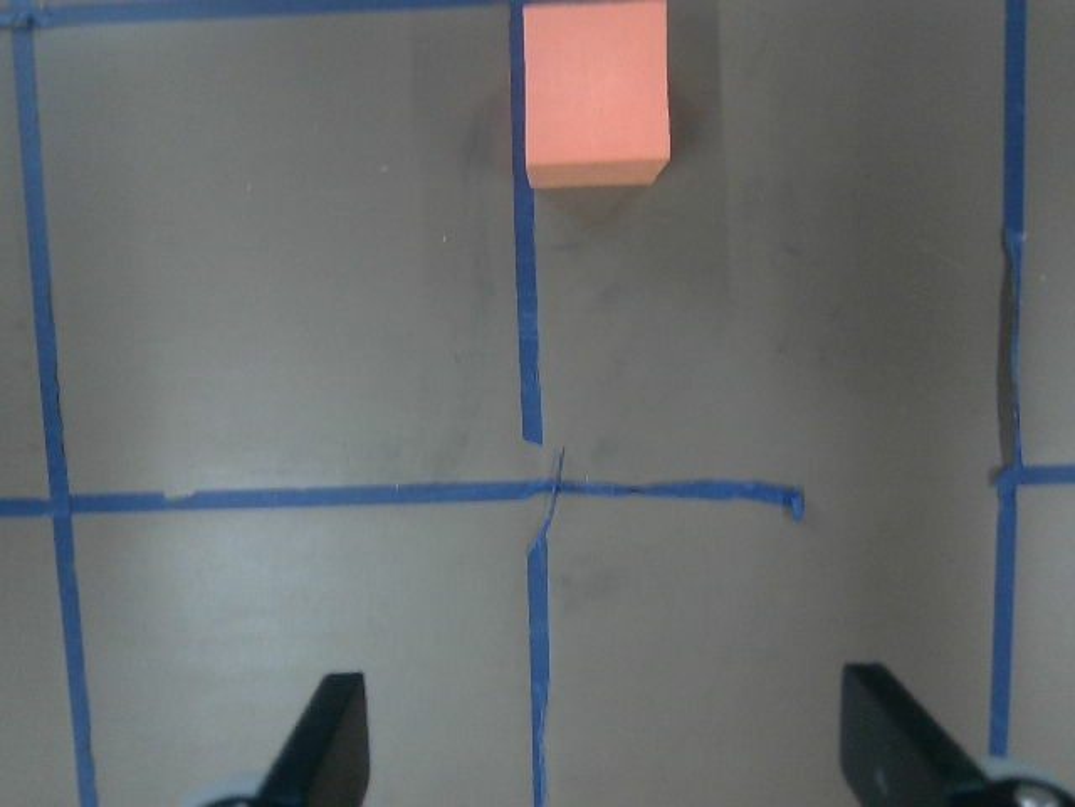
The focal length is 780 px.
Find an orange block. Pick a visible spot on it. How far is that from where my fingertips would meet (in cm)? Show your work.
Where the fingertips would meet: at (599, 687), depth ≈ 16.0 cm
Orange block: at (595, 54), depth ≈ 31.9 cm
Forward = object depth - fingertip depth = 31.9 - 16.0 = 15.9 cm
Right of the fingertips ≈ 1.1 cm
Down from the fingertips ≈ -20.2 cm
Distance = √(forward² + right² + down²) = √(15.9² + 1.1² + (-20.2)²) = 25.7 cm
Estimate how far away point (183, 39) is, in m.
0.375
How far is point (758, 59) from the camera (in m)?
0.372
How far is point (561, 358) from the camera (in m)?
0.388
